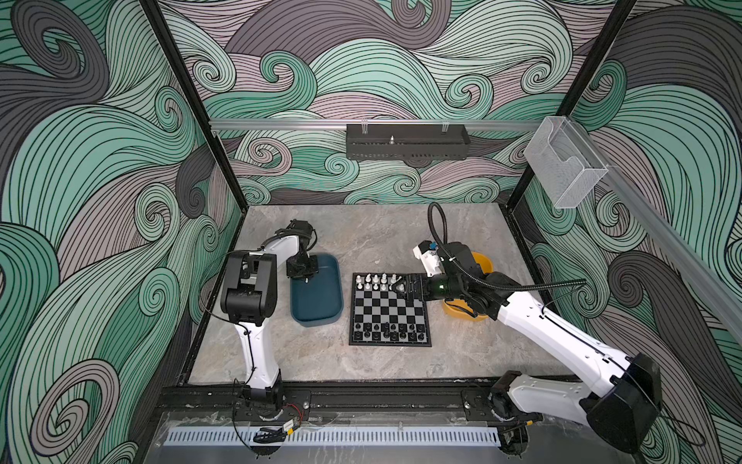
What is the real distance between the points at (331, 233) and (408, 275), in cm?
55.5
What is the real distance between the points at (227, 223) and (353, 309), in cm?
64.4
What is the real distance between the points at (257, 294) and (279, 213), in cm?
72.5
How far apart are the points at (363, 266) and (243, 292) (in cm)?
55.0
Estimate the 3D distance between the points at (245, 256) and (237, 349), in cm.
42.8
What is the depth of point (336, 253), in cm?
108.9
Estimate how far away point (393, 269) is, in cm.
103.9
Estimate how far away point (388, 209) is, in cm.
124.2
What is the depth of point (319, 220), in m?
1.202
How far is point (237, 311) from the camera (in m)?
0.546
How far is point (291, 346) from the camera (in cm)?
85.3
